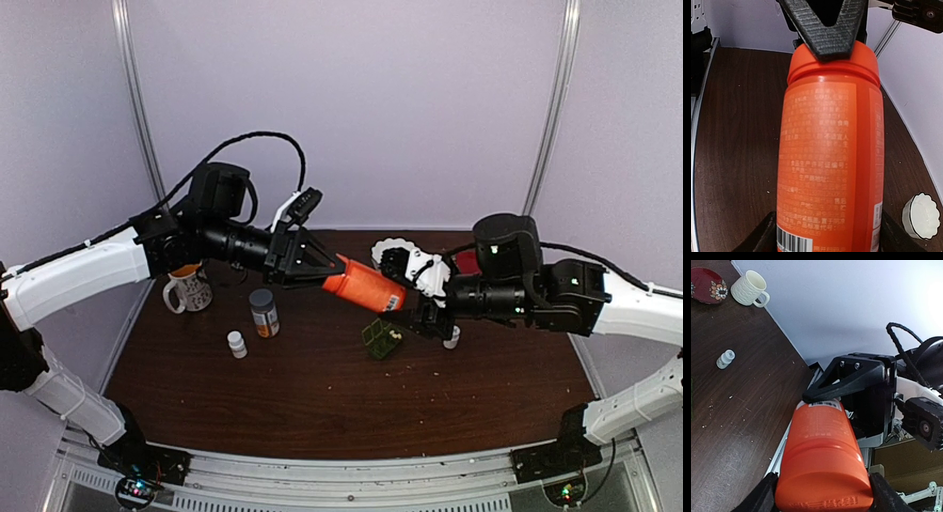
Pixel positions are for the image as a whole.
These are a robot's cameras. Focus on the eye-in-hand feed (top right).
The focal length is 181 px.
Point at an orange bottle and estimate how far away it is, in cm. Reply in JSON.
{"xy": [830, 156], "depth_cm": 6.6}
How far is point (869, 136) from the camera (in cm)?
7.2
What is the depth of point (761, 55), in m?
0.59
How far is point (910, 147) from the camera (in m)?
0.61
